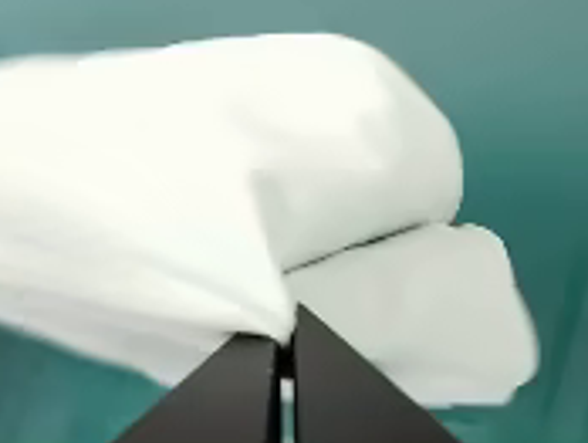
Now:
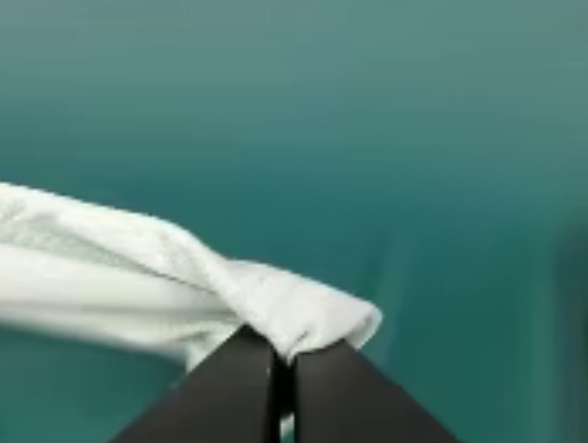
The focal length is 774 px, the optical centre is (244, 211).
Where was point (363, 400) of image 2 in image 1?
on the gripper
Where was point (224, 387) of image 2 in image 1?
on the gripper
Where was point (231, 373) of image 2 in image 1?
on the gripper
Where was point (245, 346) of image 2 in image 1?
on the gripper
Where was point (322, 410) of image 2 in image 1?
on the gripper
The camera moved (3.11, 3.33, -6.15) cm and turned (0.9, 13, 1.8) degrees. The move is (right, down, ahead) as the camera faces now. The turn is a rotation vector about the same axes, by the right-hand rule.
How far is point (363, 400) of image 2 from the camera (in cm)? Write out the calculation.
In image 1: it moves with the camera, so can't triangulate
Estimated depth: about 11.7 cm
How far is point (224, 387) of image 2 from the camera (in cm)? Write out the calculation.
In image 1: it moves with the camera, so can't triangulate
Estimated depth: about 12.3 cm
